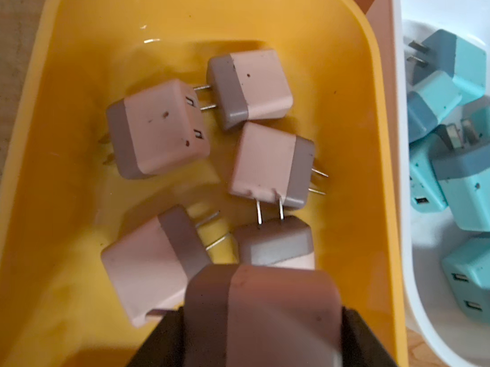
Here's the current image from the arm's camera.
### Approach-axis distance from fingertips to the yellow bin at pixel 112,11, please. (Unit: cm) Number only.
12.0

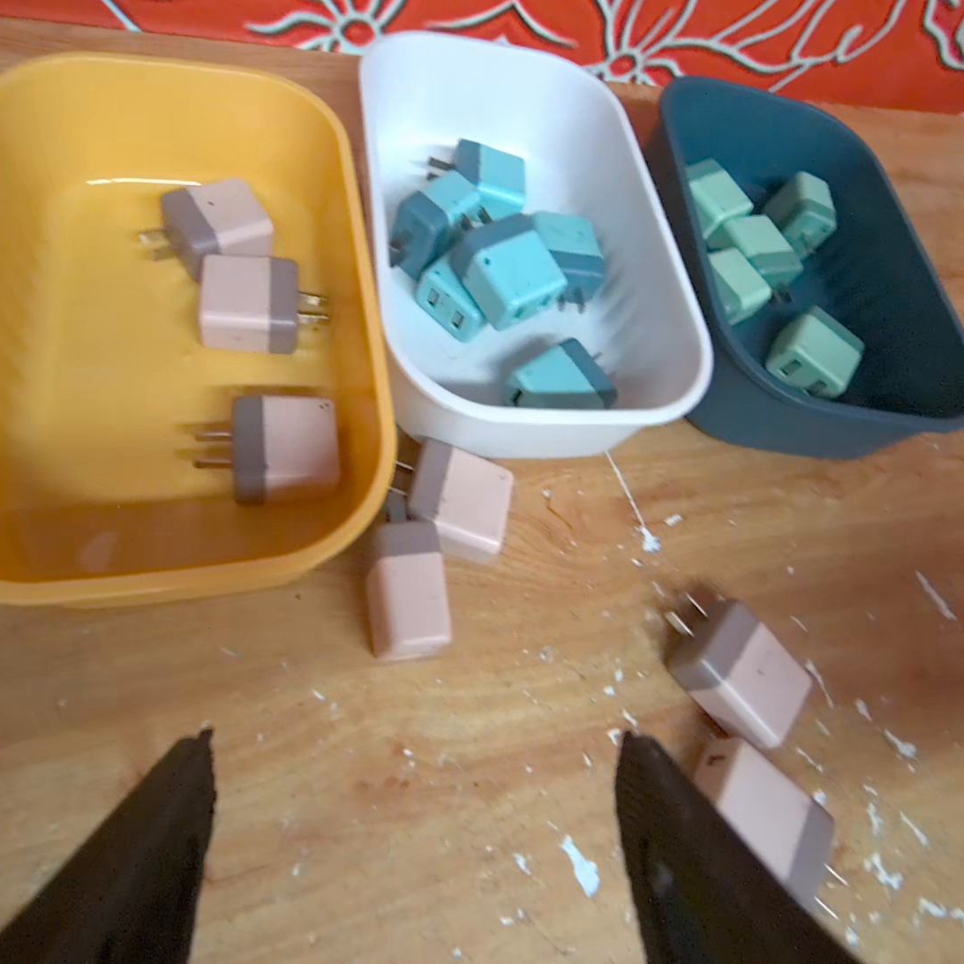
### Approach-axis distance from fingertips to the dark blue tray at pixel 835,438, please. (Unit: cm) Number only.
21.5

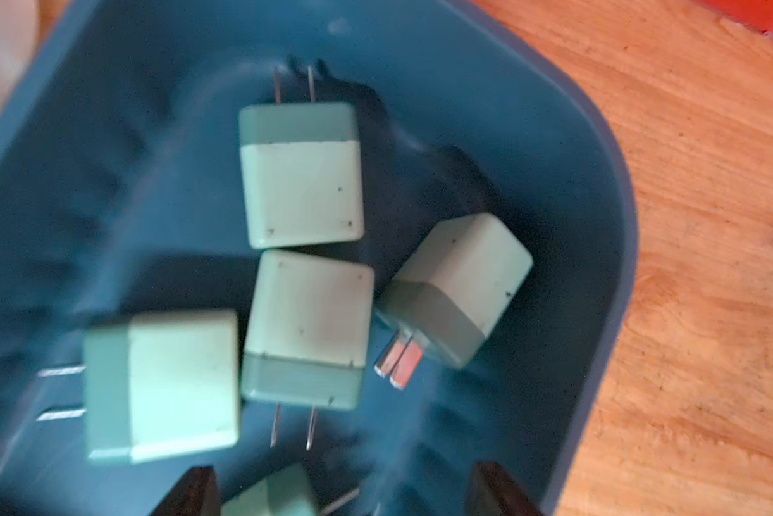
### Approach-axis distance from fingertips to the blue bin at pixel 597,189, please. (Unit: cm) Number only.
6.4

